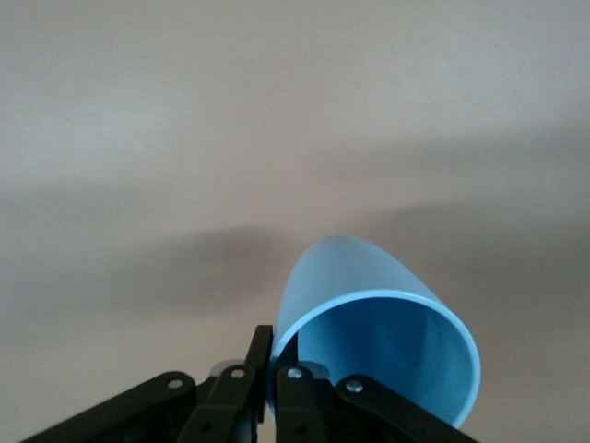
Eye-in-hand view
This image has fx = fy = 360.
(1) How far apart are the spot at x=383, y=192 and the spot at x=372, y=377 in real space, point to point (millimeters)? Roughly is fine. Digits only.
Solution: 196
(2) Which of the spot at x=293, y=244 and the spot at x=516, y=424 is at the greater distance from the camera?
Solution: spot at x=516, y=424
(3) Is the camera closer to the spot at x=450, y=83 than to the spot at x=372, y=377?
Solution: Nope.
(4) Tell me how far into the scene the spot at x=383, y=192 sits, measured from the camera. In millimeters, please. Roughly is fine. Digits only.
Solution: 338
